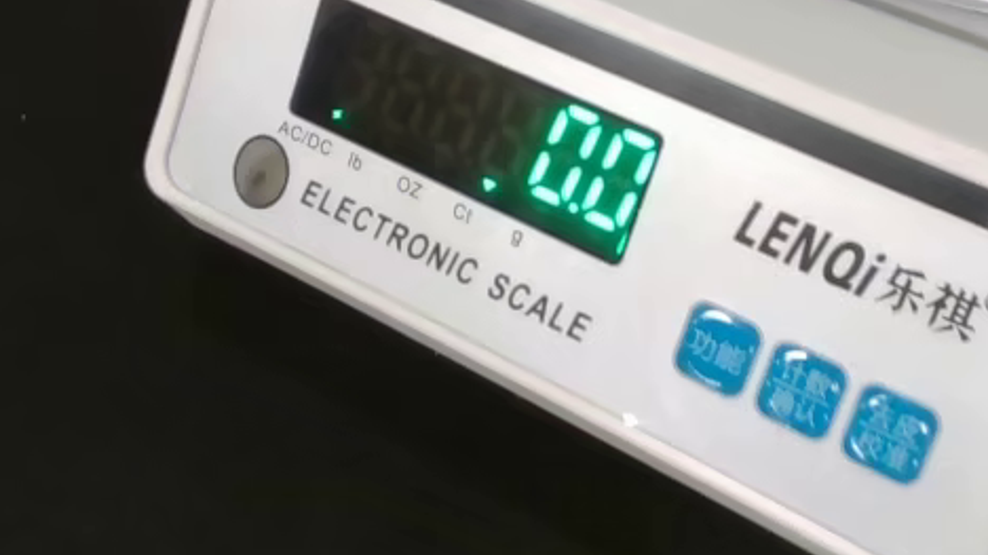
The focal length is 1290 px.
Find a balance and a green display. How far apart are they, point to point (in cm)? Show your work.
Balance: at (775, 138), depth ≈ 22.0 cm
Green display: at (564, 165), depth ≈ 23.5 cm
Offset across the image ≈ 3.7 cm
Depth offset = 23.5 − 22.0 = 1.5 cm
Straight-line distance = √(offset across the image² + depth offset²) = √(3.7² + 1.5²) = 4.0 cm
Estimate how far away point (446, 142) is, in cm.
24.4
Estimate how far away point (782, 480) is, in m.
0.22
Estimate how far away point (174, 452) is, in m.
0.27
